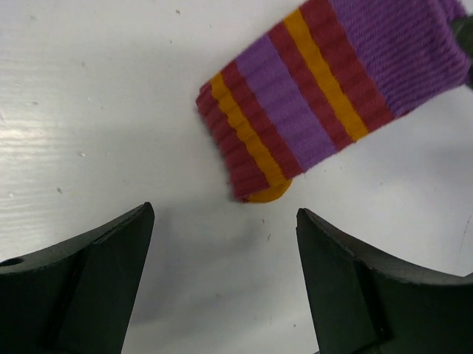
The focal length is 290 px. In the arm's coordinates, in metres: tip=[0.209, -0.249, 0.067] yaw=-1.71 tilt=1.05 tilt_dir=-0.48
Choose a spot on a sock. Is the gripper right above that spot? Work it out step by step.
Sock: pixel (344, 66)
Going straight down, the gripper lands at: (185, 209)
Offset right in the image ≈ 0.051 m
Offset up in the image ≈ 0.077 m
Image right, in the arm's axes = (cos(yaw), sin(yaw)) = (cos(-1.71), sin(-1.71)) = (-0.139, -0.990)
Image up, in the arm's axes = (-sin(yaw), cos(yaw)) = (0.990, -0.139)
Move = offset right * image right + offset up * image up = 0.051 * (-0.139, -0.990) + 0.077 * (0.990, -0.139) = (0.069, -0.061) m
Target = tip + move = (0.209, -0.249) + (0.069, -0.061) = (0.278, -0.310) m
Length of the move = sqrt(0.069^2 + (-0.061)^2) = 0.092 m
Lined up (within 0.02 m)? 0.092 >= 0.02, so no
